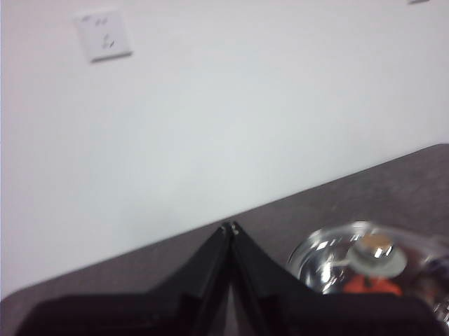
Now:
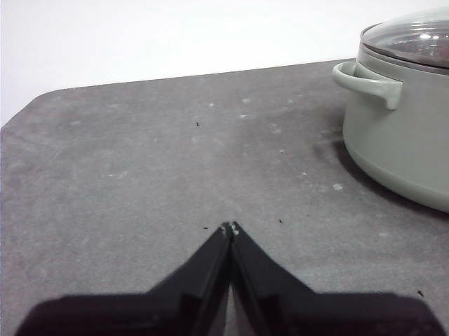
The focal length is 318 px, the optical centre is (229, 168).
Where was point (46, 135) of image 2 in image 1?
out of view
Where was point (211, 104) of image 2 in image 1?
hidden
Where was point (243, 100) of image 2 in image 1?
hidden
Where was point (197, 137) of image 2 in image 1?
out of view
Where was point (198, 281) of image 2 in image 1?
on the gripper
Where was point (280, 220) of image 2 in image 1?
out of view
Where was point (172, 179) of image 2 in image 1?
out of view
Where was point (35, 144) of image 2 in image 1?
out of view
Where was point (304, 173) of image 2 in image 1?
out of view
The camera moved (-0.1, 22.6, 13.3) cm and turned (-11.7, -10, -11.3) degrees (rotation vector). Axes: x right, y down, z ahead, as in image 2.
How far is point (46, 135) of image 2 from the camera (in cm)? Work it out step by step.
Same point in image 1: out of view, so can't triangulate
Estimated depth ~ 52.4 cm
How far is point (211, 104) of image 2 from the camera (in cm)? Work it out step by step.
Same point in image 1: hidden, so can't triangulate
Estimated depth ~ 58.8 cm
